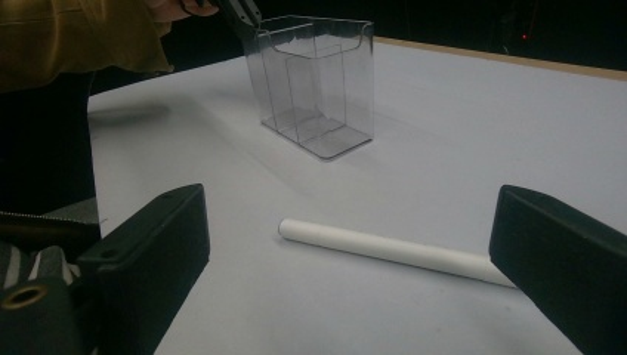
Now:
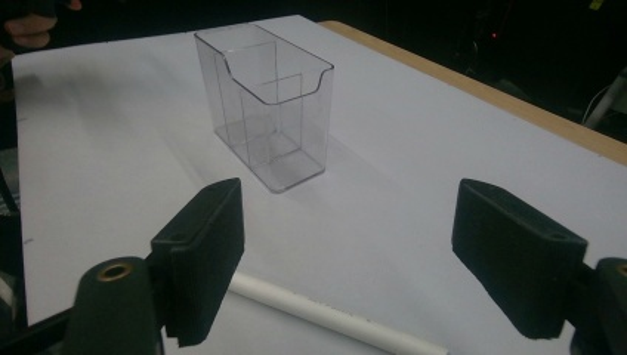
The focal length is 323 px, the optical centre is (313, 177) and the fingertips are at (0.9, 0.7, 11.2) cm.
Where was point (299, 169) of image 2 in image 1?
[347, 139]
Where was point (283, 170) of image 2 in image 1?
[331, 141]
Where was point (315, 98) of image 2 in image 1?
[357, 54]
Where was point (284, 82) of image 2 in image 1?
[324, 50]
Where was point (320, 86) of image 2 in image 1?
[361, 44]
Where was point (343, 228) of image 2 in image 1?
[401, 181]
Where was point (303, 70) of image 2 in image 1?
[342, 40]
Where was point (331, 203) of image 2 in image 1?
[385, 163]
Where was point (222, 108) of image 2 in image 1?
[269, 96]
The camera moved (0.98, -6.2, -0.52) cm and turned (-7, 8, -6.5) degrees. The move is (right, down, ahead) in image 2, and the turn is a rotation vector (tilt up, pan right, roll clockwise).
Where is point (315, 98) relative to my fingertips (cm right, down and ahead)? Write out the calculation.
Same point in image 1: (357, 54)
Lens distortion: small
Corrected for the turn = (357, 54) rotated by (7, -8, 6.5) degrees = (329, 12)
Parallax in y = 12 - 98 = -86 px
Pixels from centre = 12 - 177 = -165 px
Depth = (focal length · move down - pixels from centre · move ahead) / parallax = (323 · (-6.2) - (-165) · (-0.52)) / (-86) = (-2002.6 - 85.8) / (-86) = -2088.4 / (-86) = 24.3 cm
Right of the camera = (x - centre x) · depth / focal length = (315 - 313) · 24.3 / 323 = 0.2 cm
Down from the camera = (y - centre y) · depth / focal length = (98 - 177) · 24.3 / 323 = -5.9 cm
From the fingertips = (right, down, depth) - fingertips = (0.2, -5.9, 24.3) - (0.9, 0.7, 11.2) = (-0.7, -6.6, 13.1) cm
If I closed now, would that point be between the fingertips? no
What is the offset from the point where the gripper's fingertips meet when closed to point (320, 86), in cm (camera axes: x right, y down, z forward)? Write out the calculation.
Same point in image 1: (361, 44)
Lens distortion: small
Corrected for the turn = (361, 44) rotated by (7, -8, 6.5) degrees = (335, 2)
Parallax in y = 2 - 86 = -84 px
Pixels from centre = 2 - 177 = -175 px
Depth = (focal length · move down - pixels from centre · move ahead) / parallax = (323 · (-6.2) - (-175) · (-0.52)) / (-84) = (-2002.6 - 91) / (-84) = -2093.6 / (-84) = 24.9 cm
Right of the camera = (x - centre x) · depth / focal length = (320 - 313) · 24.9 / 323 = 0.5 cm
Down from the camera = (y - centre y) · depth / focal length = (86 - 177) · 24.9 / 323 = -7.0 cm
From the fingertips = (right, down, depth) - fingertips = (0.5, -7.0, 24.9) - (0.9, 0.7, 11.2) = (-0.4, -7.7, 13.7) cm
If I closed now, would that point be between the fingertips? no
